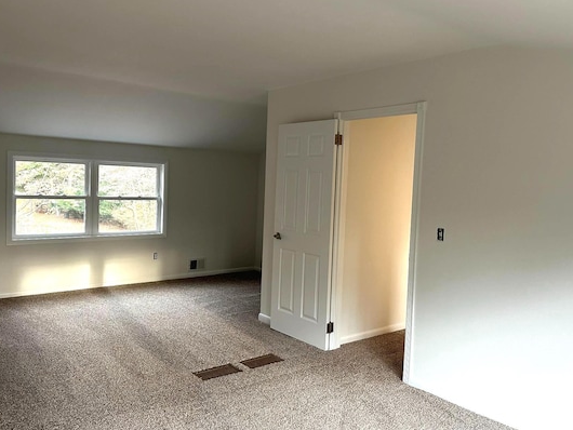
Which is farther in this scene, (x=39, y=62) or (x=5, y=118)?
(x=5, y=118)

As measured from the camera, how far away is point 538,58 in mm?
2746

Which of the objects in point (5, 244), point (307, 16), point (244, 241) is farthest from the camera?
point (244, 241)

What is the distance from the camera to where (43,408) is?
2.86 metres

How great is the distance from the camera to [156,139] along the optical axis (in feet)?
20.4

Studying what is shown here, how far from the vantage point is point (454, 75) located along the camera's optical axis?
3162mm

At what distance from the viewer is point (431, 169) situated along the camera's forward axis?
330 centimetres

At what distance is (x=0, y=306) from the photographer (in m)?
5.08

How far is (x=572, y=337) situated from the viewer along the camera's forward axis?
2.66 meters

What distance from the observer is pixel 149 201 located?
665cm

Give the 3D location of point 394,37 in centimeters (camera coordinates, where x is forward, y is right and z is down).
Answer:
(284, 65, -107)

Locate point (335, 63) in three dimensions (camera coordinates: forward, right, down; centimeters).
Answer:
(355, 37, -115)

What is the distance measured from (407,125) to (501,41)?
1.73 meters

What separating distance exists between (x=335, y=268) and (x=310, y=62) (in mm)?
1729

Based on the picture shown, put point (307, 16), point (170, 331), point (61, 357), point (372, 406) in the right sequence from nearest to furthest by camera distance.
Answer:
point (307, 16) < point (372, 406) < point (61, 357) < point (170, 331)

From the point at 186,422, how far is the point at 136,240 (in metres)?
4.06

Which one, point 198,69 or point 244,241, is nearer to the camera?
point 198,69

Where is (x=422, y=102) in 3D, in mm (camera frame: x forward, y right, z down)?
(3353, 965, -805)

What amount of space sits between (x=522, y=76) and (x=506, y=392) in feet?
6.31

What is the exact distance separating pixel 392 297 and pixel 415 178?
168cm

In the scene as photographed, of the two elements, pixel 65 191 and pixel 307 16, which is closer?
pixel 307 16

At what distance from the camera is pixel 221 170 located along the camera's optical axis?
23.7 feet

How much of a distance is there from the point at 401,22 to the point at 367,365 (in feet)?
8.43
